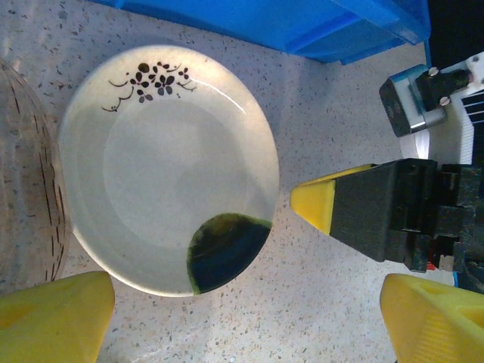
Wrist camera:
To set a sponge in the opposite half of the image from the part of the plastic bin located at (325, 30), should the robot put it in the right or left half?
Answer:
left
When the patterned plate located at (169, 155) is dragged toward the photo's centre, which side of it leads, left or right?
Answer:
right
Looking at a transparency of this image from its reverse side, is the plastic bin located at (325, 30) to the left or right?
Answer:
left
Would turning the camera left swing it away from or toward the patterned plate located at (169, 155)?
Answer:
toward
